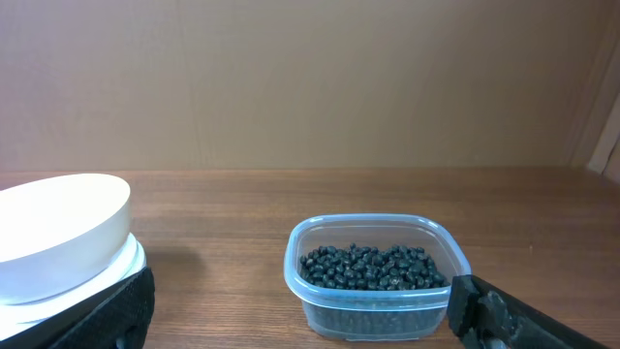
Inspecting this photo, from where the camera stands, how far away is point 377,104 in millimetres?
577

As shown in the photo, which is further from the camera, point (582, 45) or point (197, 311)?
point (582, 45)

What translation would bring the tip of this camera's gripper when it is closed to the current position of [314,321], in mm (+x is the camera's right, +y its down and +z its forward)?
(7, 95, 181)

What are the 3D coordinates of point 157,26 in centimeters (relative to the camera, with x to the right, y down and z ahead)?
(-25.6, -25.3, 53.5)

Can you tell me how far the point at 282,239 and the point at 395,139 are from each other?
0.312 meters

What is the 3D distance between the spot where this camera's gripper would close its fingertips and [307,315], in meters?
0.208

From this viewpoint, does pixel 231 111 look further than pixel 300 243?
Yes

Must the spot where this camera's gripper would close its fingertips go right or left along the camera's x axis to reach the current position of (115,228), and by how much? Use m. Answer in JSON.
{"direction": "left", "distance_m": 0.189}

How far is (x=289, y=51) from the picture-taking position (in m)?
0.544

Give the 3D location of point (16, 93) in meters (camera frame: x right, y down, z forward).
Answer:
(-0.555, -0.154, 0.596)

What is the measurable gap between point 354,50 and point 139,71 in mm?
387

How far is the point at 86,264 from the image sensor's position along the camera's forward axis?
0.290 meters

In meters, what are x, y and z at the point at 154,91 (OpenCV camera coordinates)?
(-0.285, -0.154, 0.584)

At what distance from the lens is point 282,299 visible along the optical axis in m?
0.335

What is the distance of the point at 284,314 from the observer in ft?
1.039

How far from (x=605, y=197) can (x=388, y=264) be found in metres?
0.466

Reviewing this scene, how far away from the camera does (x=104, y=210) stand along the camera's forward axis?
0.383 metres

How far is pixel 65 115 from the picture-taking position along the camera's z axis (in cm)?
61.1

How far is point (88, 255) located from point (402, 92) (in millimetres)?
517

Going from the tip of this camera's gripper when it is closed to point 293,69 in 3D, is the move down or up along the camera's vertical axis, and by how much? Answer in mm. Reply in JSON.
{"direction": "up", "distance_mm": 220}

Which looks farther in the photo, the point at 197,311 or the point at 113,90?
the point at 113,90

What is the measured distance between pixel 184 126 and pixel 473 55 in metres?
0.541

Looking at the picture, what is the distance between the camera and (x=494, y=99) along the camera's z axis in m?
0.566

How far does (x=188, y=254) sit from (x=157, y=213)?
130mm

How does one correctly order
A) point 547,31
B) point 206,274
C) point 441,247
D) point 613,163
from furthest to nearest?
point 613,163 → point 547,31 → point 206,274 → point 441,247

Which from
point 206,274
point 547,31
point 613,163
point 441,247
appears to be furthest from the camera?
point 613,163

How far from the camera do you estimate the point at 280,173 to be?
622mm
